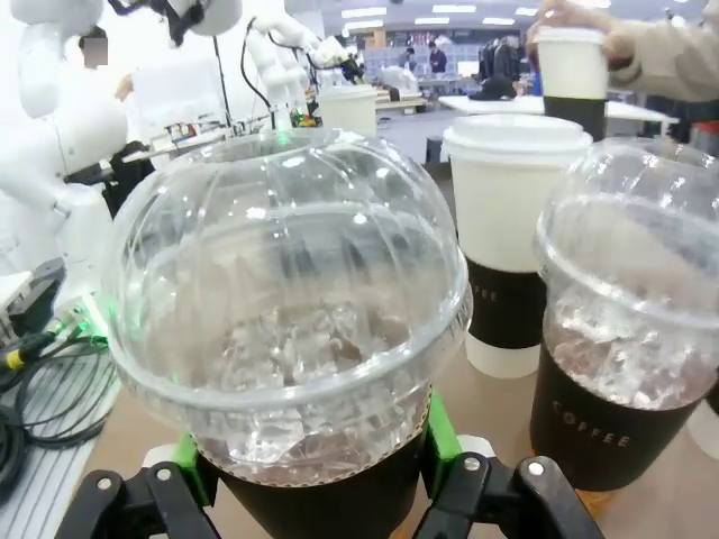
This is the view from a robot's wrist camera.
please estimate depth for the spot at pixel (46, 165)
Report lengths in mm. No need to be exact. The spot at pixel (46, 165) has a depth from the camera of 469mm.
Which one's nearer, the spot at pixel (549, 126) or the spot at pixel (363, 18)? Of the spot at pixel (549, 126) and the spot at pixel (363, 18), the shallower in depth is the spot at pixel (549, 126).
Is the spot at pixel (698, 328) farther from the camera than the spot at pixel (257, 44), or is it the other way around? When the spot at pixel (698, 328) and the spot at pixel (257, 44) are compared by camera distance, the farther is the spot at pixel (257, 44).
